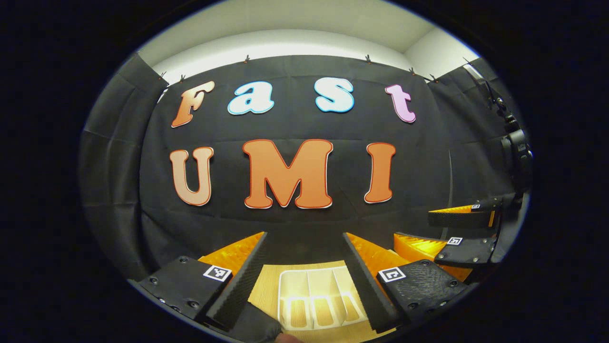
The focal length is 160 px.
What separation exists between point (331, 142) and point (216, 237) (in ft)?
2.536

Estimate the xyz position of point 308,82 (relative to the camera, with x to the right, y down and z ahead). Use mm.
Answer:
(24, -518, 614)

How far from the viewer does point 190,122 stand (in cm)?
60.5

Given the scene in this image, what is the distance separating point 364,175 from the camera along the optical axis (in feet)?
2.091

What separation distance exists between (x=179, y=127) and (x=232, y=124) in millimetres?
376

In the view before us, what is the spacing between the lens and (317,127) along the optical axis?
623 mm

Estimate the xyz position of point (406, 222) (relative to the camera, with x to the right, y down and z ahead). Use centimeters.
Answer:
(55.8, 29.0, 65.0)

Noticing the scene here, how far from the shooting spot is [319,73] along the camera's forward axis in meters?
0.612

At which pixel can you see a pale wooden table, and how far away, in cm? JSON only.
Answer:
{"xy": [266, 286], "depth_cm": 48.3}

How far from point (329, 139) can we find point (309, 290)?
2.140ft

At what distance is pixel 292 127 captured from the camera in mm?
618

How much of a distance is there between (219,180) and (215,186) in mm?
42

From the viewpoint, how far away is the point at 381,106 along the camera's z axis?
624mm

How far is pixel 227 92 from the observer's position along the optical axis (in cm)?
61.1

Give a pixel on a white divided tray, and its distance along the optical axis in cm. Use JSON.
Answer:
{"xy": [312, 290], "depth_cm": 35.9}

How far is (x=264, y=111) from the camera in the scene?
613 millimetres
